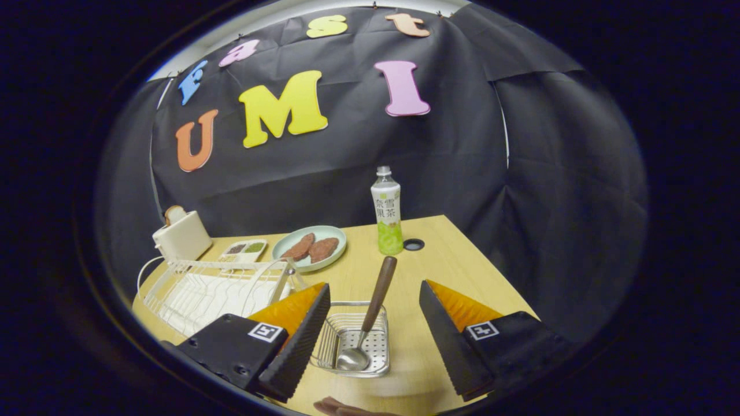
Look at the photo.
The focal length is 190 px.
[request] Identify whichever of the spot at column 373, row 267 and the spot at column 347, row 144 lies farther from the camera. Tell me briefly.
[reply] Farther: the spot at column 347, row 144
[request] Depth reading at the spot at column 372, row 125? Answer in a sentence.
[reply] It's 0.553 m away.
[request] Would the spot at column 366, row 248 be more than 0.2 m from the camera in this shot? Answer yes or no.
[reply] yes
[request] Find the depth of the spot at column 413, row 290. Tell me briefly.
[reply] Somewhere near 0.282 m.
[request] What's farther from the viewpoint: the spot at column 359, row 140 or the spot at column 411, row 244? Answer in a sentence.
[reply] The spot at column 359, row 140 is farther.
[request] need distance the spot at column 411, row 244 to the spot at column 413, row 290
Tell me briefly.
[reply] Straight line: 0.150 m.
